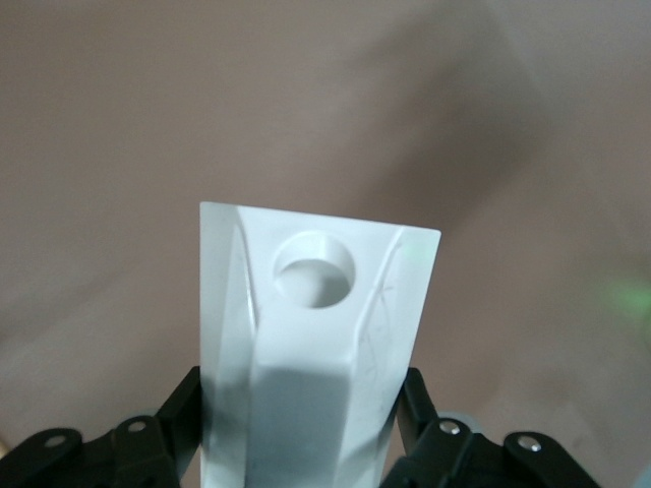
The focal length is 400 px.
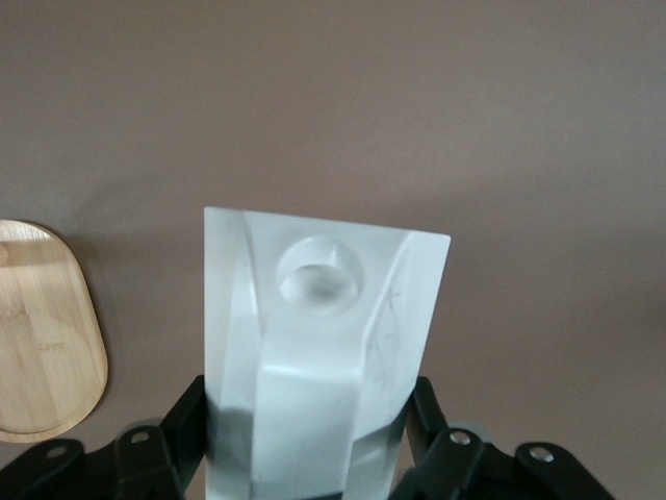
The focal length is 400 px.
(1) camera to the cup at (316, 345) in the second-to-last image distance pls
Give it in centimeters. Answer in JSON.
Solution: {"result_cm": 10.5}
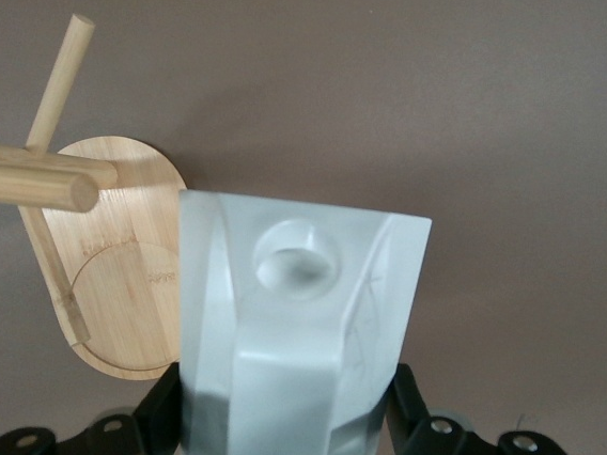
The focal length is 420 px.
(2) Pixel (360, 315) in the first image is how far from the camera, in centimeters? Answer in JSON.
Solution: {"result_cm": 10.9}
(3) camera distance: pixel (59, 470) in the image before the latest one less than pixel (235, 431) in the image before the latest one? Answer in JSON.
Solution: {"result": true}
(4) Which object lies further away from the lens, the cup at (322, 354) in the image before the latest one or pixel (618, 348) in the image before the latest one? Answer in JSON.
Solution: {"result": "pixel (618, 348) in the image before the latest one"}
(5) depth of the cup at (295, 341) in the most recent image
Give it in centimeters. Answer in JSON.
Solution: {"result_cm": 10.4}
